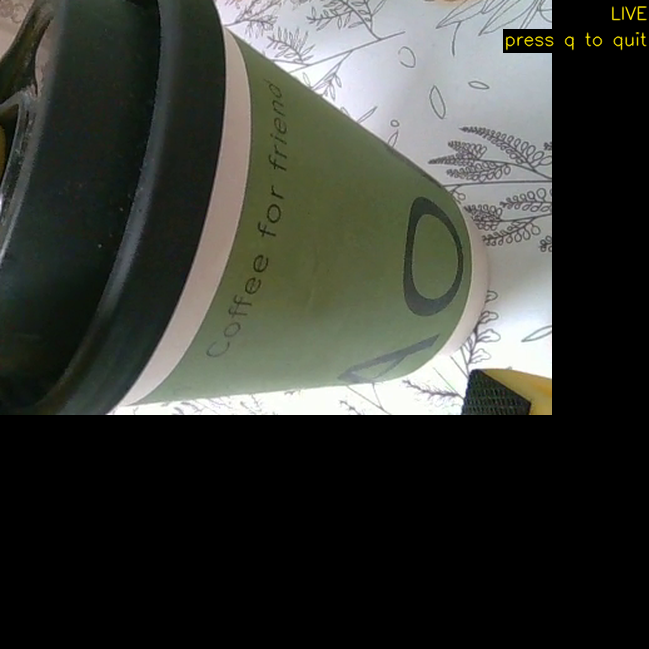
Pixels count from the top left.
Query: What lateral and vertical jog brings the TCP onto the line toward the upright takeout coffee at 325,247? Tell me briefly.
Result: 1.5cm right and 3.1cm up.
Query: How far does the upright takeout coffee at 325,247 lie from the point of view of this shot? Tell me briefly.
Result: 8.3cm.
